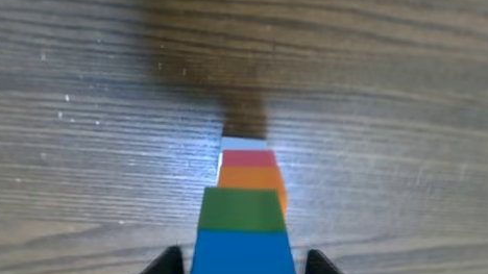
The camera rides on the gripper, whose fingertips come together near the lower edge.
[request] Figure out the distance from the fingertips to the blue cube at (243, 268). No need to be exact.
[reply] Around 2 centimetres, I'd say.
